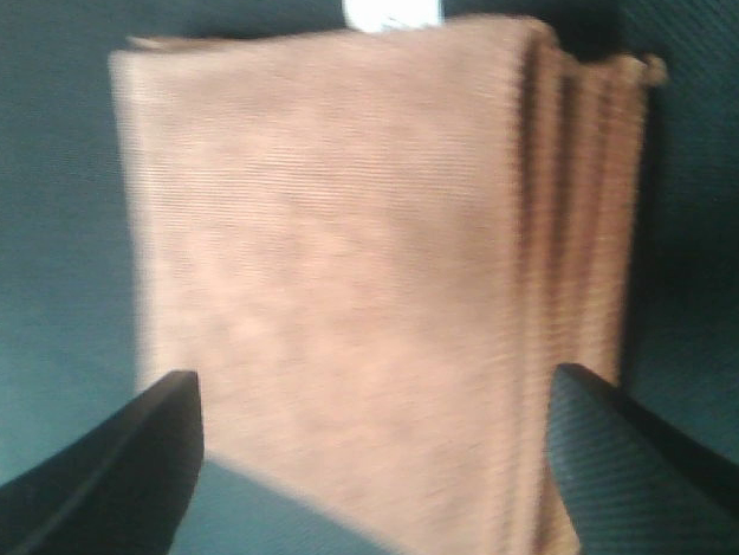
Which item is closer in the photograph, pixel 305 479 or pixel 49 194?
pixel 305 479

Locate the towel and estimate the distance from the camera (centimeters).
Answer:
(347, 290), 16.1 centimeters

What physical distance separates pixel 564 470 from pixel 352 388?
70 millimetres

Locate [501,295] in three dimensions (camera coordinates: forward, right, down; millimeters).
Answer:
(134, 30, 4)

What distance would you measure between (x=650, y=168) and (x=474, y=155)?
43mm

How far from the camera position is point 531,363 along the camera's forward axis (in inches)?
5.38

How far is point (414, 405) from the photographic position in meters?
0.157

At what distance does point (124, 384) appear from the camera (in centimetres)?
26.5

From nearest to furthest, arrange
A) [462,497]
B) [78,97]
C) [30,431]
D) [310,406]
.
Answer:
[462,497] < [310,406] < [78,97] < [30,431]

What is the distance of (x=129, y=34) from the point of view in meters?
0.217

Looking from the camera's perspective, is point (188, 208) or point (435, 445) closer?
point (435, 445)

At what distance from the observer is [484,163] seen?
127 millimetres

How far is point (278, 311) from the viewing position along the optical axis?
179 millimetres

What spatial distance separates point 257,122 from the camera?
16.5 cm

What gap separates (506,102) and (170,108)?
0.111 metres

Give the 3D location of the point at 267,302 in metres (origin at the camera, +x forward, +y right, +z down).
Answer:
(0.180, -0.031, 0.008)

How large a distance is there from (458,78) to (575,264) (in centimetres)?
4.9

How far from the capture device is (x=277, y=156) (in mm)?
164
